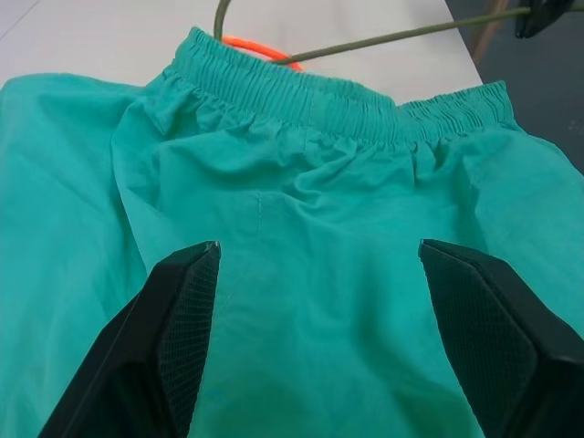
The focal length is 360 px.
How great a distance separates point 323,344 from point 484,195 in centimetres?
9.8

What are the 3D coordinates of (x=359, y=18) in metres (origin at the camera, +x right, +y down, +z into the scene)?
(0.057, -0.174, 0.308)

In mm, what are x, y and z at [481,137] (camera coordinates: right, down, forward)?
(93, -41, 176)

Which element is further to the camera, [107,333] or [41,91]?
[41,91]

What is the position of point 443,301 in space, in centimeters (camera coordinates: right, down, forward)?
(3.8, 2.1, 9.1)

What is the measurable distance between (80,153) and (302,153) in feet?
0.336

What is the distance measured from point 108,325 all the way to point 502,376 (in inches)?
2.91

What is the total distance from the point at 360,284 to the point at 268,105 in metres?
0.096

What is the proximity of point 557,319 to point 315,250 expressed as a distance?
0.096 meters

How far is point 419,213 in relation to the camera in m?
0.169

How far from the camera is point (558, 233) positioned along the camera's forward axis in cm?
13.9

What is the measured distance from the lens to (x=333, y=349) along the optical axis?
13.1 cm

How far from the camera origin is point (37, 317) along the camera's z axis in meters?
0.123

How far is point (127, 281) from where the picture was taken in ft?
0.460

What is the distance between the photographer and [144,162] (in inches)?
6.70

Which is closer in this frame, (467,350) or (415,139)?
(467,350)

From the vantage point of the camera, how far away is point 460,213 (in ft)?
0.554

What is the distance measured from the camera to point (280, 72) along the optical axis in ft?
0.585

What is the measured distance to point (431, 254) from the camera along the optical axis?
9.8 cm

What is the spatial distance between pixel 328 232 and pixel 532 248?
0.260 feet

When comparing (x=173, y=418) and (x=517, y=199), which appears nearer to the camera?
(x=173, y=418)

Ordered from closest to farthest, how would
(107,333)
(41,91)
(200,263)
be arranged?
(107,333) → (200,263) → (41,91)

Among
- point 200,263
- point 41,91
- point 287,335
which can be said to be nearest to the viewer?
point 200,263
